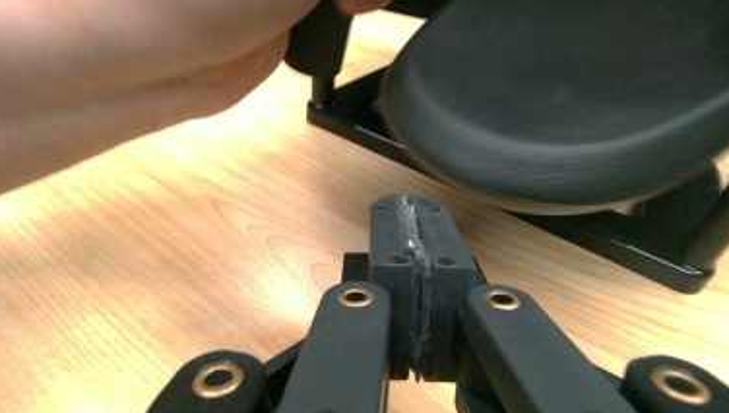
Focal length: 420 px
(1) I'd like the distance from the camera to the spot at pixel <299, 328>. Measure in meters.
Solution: 0.177 m.
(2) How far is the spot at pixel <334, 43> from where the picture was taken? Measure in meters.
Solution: 0.149 m.
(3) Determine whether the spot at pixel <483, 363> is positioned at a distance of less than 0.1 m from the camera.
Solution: Yes.
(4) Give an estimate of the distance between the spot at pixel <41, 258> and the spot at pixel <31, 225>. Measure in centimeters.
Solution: 2.7 cm.
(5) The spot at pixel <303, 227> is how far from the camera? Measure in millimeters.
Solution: 226 mm.
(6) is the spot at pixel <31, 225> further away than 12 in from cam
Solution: No.
